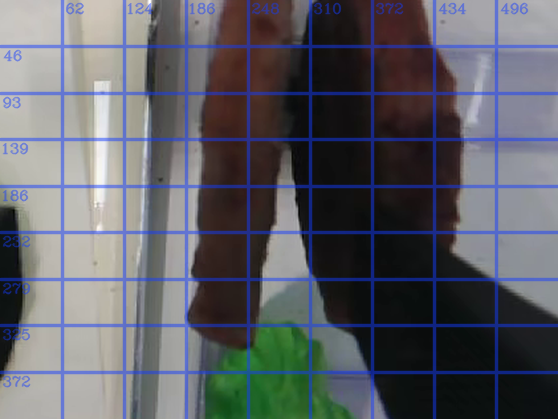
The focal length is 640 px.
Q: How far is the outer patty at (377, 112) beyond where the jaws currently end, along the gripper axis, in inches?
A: 0.4
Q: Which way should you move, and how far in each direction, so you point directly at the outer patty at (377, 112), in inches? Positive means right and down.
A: 1.4, -0.9
